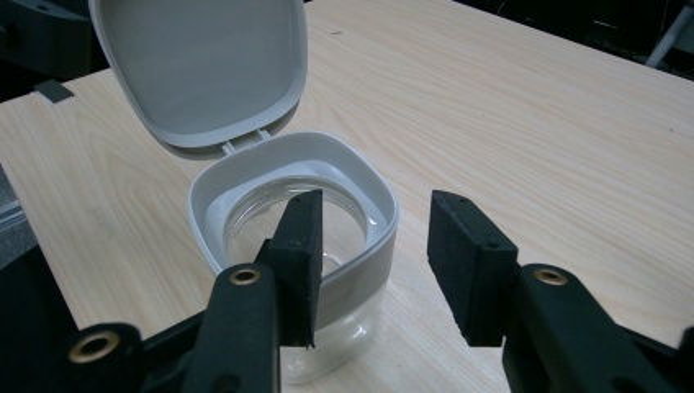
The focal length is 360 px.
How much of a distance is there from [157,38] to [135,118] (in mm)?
246

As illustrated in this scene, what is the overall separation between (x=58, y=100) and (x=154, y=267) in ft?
0.821

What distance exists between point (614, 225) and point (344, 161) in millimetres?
228

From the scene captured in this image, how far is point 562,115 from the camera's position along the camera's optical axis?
0.355m

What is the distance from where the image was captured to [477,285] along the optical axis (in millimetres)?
69

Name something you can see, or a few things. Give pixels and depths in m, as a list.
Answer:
- jar (364, 280): 0.132 m

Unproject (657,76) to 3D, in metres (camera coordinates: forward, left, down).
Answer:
(0.412, -0.362, -0.140)

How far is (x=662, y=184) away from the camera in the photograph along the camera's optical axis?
29.3cm

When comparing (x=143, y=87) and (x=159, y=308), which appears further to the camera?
(x=159, y=308)

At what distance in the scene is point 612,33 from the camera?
1.552m

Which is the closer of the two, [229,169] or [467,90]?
[229,169]

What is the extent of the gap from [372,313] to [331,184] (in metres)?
0.092

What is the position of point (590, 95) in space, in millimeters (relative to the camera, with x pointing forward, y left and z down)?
(381, -263, -108)

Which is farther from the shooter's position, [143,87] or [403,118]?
[403,118]

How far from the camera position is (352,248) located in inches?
9.68

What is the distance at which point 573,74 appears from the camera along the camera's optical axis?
1.344 feet

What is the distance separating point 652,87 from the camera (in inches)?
15.49

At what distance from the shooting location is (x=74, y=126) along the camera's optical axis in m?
0.330
